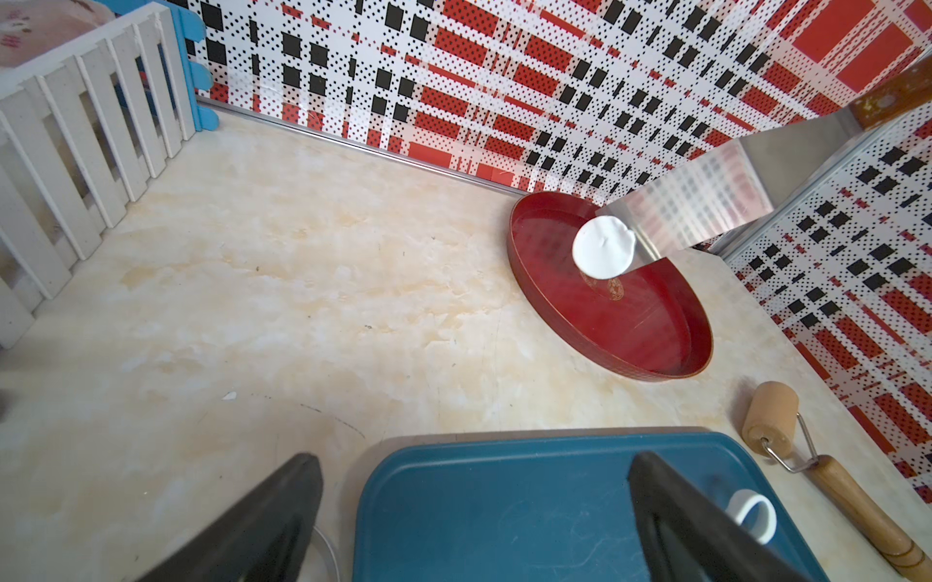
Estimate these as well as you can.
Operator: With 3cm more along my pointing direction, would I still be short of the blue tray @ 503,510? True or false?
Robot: True
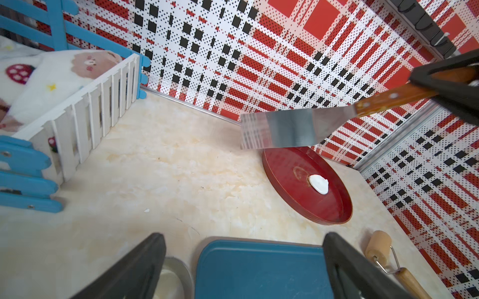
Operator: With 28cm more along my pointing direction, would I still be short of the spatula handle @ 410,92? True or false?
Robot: False
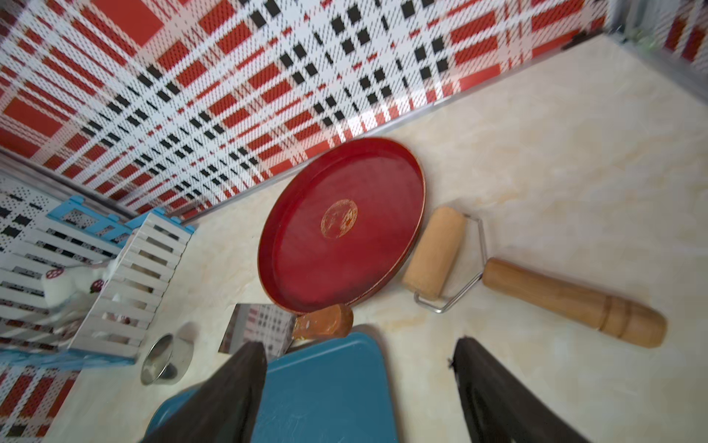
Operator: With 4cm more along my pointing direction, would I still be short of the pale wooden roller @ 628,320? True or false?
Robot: True
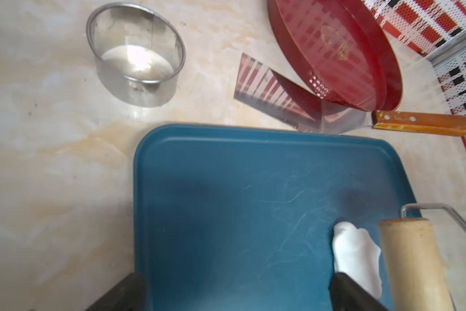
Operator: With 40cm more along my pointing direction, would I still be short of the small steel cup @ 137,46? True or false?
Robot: False
